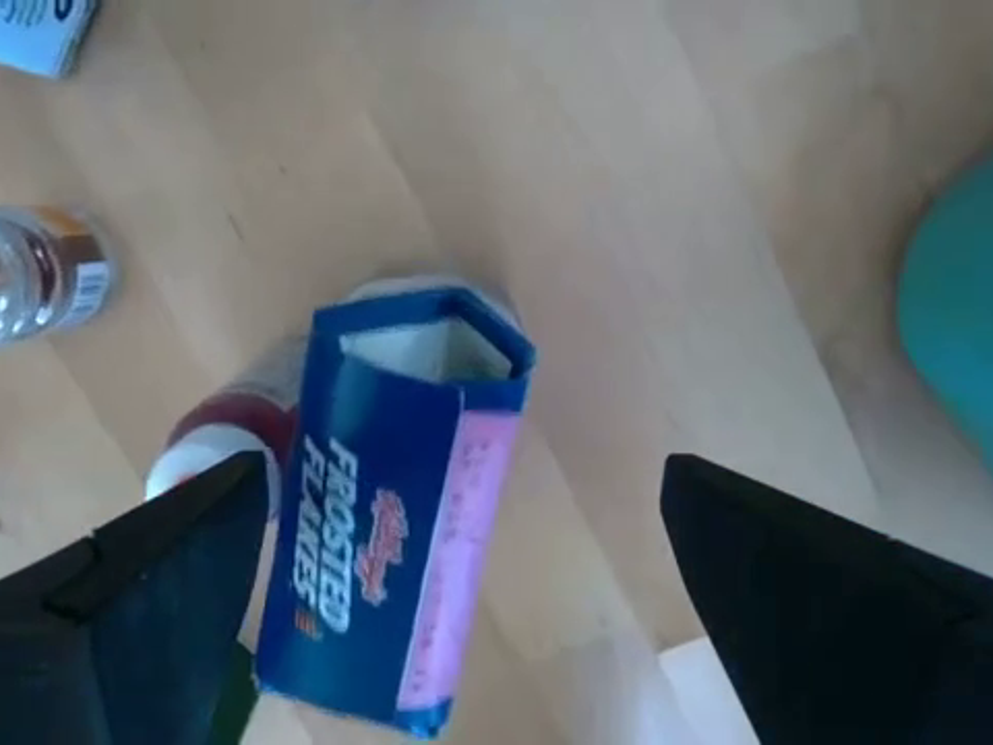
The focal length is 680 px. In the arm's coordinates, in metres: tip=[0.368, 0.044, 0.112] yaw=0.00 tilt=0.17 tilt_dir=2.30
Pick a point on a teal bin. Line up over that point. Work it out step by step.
Teal bin: at (987, 265)
Going straight down, the gripper lands at: (475, 484)
Offset right in the image ≈ 0.125 m
Offset up in the image ≈ 0.029 m
Image right, in the arm's axes = (cos(yaw), sin(yaw)) = (cos(0.00), sin(0.00)) = (1.000, 0.000)
Image up, in the arm's axes = (-sin(yaw), cos(yaw)) = (0.000, 1.000)
Move = offset right × image right + offset up × image up = 0.125 × (1.000, 0.000) + 0.029 × (0.000, 1.000) = (0.125, 0.029) m
Target = tip + move = (0.368, 0.044) + (0.125, 0.029) = (0.493, 0.073) m
Distance to move = √(0.125² + 0.029²) = 0.128 m
Lined up to begin with (within 0.02 m)? 0.128 ≥ 0.02, so no
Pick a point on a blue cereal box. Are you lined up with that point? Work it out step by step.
Blue cereal box: at (418, 352)
Going straight down, the gripper lands at: (475, 484)
Offset right in the image ≈ -0.009 m
Offset up in the image ≈ 0.021 m
Image right, in the arm's axes = (cos(yaw), sin(yaw)) = (cos(0.00), sin(0.00)) = (1.000, 0.000)
Image up, in the arm's axes = (-sin(yaw), cos(yaw)) = (0.000, 1.000)
Move = offset right × image right + offset up × image up = -0.009 × (1.000, 0.000) + 0.021 × (0.000, 1.000) = (-0.009, 0.021) m
Target = tip + move = (0.368, 0.044) + (-0.009, 0.021) = (0.359, 0.065) m
Distance to move = √((-0.009)² + 0.021²) = 0.023 m
Lined up (within 0.02 m)? 0.023 ≥ 0.02, so no
